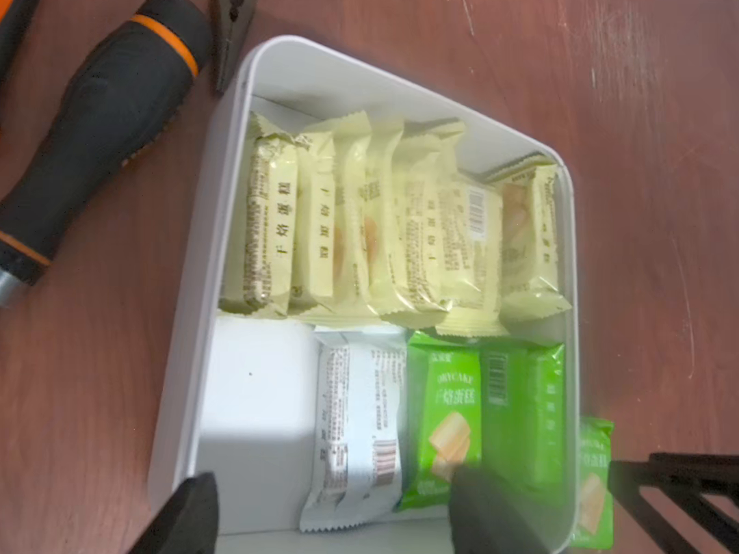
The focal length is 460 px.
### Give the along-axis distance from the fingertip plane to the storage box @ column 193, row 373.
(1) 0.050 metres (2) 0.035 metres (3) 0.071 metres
(1)

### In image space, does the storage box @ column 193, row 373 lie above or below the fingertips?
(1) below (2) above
(2)

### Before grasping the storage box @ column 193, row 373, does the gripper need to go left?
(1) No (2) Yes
(2)

